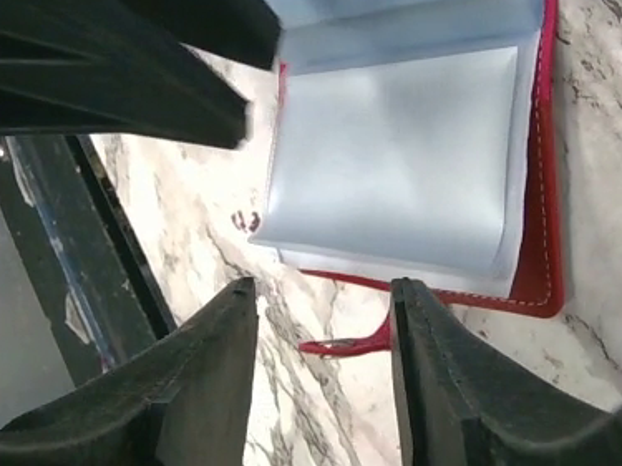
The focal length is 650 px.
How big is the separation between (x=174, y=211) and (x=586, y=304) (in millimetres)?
199

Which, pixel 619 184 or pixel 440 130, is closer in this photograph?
pixel 619 184

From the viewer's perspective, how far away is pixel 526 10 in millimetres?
153

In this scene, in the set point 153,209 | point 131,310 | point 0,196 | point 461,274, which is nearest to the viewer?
point 461,274

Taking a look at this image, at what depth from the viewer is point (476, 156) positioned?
0.565ft

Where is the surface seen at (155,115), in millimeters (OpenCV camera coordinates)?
(-36, -27, 152)

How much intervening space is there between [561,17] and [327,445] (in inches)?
7.28

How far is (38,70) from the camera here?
0.145 meters

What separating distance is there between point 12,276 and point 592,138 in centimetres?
44.6

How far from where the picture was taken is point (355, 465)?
0.255 metres

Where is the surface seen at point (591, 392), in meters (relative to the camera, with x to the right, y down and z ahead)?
(0.076, 0.043, 0.173)

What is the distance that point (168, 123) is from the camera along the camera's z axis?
155 millimetres

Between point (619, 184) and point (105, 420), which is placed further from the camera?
point (619, 184)

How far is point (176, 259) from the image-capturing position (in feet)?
1.047

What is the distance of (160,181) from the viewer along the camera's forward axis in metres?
0.315

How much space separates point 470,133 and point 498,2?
0.115 ft

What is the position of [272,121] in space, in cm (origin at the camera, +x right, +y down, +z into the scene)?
(-1.4, -4.2, 24.4)

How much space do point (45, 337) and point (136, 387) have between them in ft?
1.367

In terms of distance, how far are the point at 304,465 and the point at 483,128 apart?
0.174m

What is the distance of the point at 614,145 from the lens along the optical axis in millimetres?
154

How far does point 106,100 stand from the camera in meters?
0.150

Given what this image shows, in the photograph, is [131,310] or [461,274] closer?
[461,274]

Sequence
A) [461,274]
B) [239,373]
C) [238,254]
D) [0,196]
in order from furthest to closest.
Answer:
[0,196] > [238,254] > [461,274] > [239,373]
